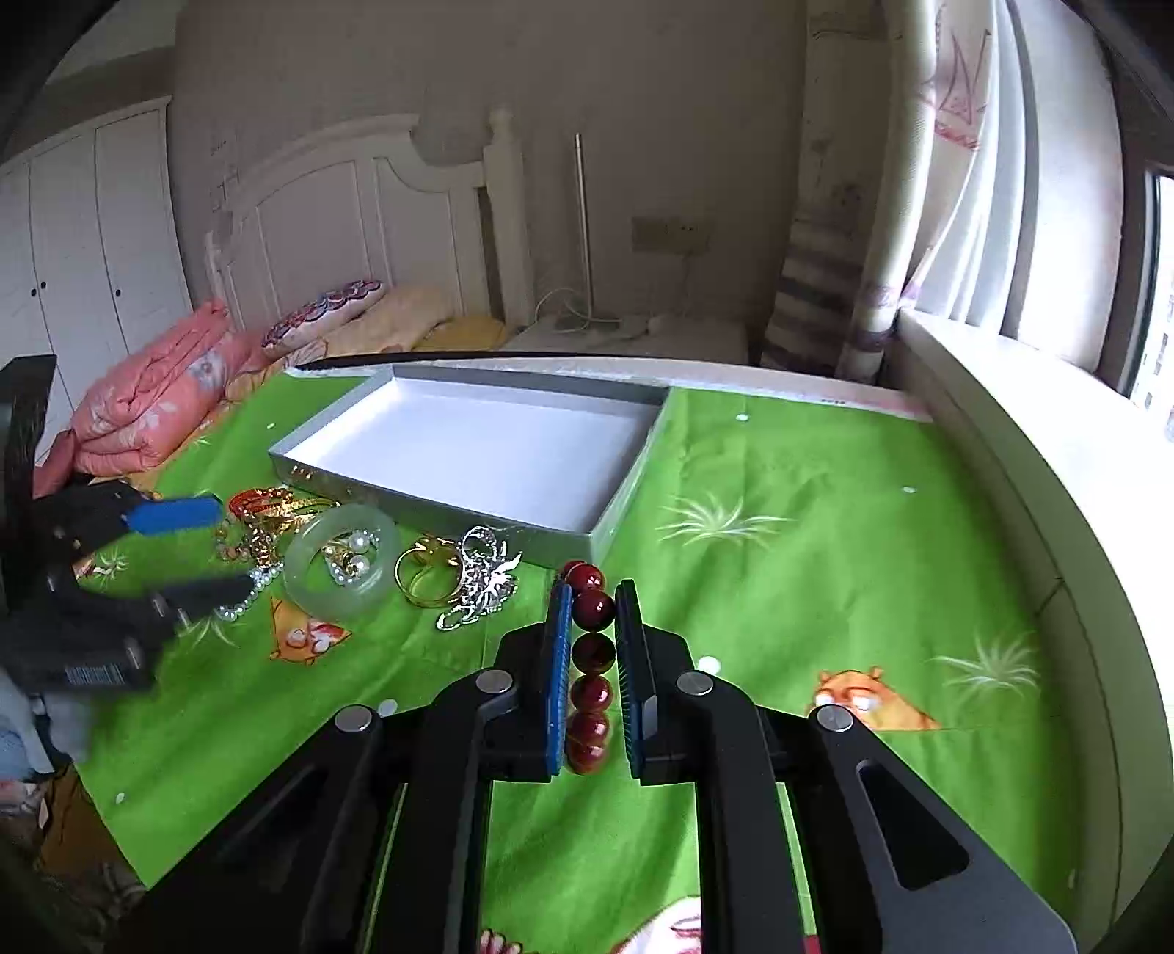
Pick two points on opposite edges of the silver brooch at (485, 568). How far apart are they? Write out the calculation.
Physical span ≈ 4.8 cm
Edges: (472, 622), (495, 532)
Span in the image = sqrt((495 - 472)^2 + (622 - 532)^2) = 93 px
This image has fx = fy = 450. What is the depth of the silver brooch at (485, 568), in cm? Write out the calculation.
Depth = focal length * physical span / span in the image = 450 * 4.8 / 93 = 23.2 cm
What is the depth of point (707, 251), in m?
0.922
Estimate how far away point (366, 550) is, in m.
0.253
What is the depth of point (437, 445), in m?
0.346
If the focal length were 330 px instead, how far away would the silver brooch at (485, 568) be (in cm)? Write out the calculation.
Depth = focal length * physical span / span in the image = 330 * 4.8 / 93 = 17.0 cm
